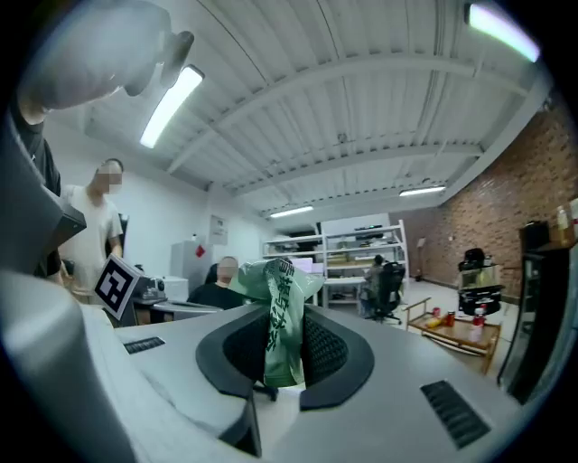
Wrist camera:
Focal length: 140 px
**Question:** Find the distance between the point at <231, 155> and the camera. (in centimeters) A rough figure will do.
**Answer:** 294 centimeters.

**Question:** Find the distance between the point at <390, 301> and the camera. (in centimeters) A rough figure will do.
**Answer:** 251 centimeters.

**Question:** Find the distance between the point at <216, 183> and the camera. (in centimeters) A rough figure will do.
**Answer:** 389 centimeters.

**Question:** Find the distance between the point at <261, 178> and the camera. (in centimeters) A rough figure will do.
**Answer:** 397 centimeters.

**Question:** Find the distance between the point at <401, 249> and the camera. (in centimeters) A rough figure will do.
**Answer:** 392 centimeters.

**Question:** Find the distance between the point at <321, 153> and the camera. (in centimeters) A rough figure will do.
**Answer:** 293 centimeters.

